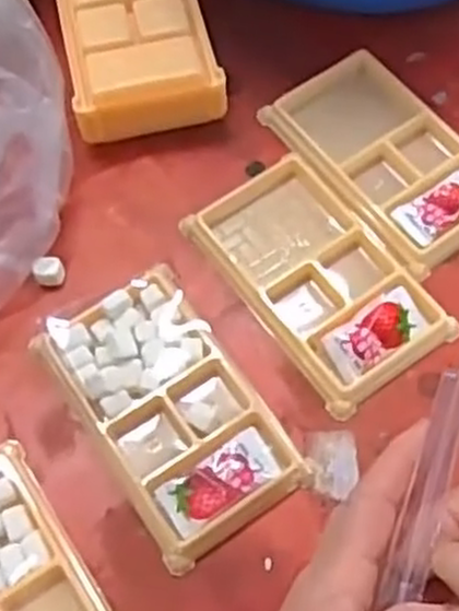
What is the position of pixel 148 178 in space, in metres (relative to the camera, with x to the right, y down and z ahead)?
(-0.046, -0.072, 0.476)

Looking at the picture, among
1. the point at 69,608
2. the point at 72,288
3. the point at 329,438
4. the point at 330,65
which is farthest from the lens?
the point at 330,65

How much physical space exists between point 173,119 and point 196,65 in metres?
0.032

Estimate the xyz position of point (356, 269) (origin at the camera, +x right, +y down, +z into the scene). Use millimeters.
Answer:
(68, -19, 450)

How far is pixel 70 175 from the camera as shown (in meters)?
0.465

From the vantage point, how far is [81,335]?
423 millimetres

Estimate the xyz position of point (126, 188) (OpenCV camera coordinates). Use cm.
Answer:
(-5.8, -6.6, 47.3)

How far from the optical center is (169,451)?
1.304ft

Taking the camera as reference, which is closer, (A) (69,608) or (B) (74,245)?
(A) (69,608)

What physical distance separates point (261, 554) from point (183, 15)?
302 mm

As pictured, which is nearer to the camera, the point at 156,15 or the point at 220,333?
the point at 220,333

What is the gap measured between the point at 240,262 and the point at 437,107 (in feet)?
0.507

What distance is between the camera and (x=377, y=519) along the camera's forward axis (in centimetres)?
29.6

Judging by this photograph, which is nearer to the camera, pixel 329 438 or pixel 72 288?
pixel 329 438

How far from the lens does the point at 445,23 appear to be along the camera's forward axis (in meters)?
0.521

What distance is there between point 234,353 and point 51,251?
114mm

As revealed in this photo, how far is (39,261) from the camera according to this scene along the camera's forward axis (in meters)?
0.439

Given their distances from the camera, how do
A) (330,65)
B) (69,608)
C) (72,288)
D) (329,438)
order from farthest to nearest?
(330,65) > (72,288) > (329,438) > (69,608)

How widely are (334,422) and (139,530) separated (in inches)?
4.17

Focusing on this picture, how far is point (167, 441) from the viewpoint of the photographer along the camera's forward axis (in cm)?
40.0

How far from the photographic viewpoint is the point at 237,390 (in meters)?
0.410

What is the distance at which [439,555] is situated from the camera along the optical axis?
0.276 meters

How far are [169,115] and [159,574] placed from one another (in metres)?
0.246
